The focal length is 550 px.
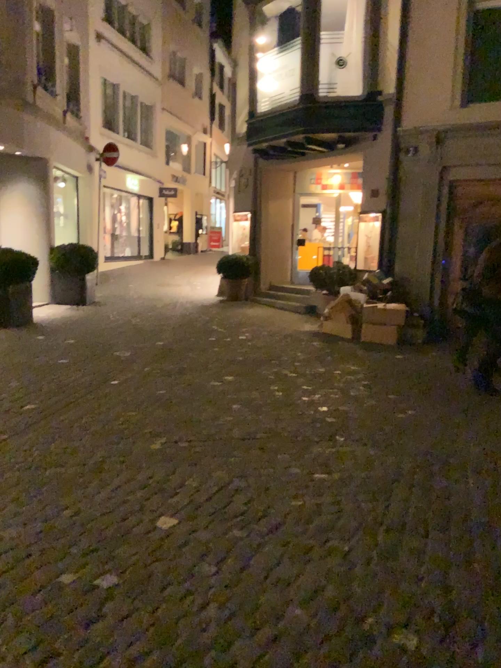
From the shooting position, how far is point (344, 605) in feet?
6.97

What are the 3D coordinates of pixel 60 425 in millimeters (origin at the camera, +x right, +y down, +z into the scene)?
(-1384, 720, 4016)

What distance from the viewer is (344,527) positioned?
2.71m

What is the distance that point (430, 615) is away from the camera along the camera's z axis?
82.4 inches

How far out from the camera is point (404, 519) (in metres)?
2.83

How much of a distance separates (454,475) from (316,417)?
1.29 meters

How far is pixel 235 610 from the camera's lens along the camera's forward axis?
2.07 meters

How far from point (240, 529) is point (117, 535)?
58 centimetres

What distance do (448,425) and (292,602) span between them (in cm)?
273

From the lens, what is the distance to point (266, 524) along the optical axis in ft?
8.86

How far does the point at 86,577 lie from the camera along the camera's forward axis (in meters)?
2.24

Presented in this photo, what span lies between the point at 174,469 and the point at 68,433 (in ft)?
3.27

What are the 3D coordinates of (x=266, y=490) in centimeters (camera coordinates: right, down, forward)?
(9, 92, 308)

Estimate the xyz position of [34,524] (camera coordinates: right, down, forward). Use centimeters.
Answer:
(-103, 95, 264)

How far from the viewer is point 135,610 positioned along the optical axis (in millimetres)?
2045

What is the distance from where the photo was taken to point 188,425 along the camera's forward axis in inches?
163

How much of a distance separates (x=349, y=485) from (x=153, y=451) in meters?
1.28
